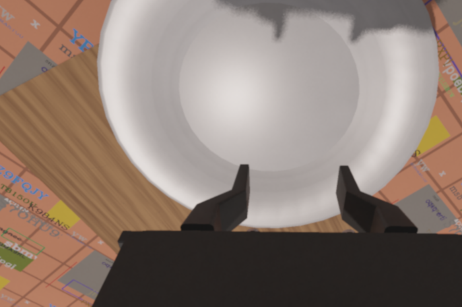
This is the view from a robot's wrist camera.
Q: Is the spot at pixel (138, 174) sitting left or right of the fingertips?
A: left
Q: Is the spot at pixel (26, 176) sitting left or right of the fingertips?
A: left
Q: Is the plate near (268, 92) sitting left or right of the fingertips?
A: left
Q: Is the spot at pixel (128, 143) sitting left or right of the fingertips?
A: left
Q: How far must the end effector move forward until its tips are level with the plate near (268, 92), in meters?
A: around 0.108 m
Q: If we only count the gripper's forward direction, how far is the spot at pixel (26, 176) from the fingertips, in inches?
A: around 4.4 in
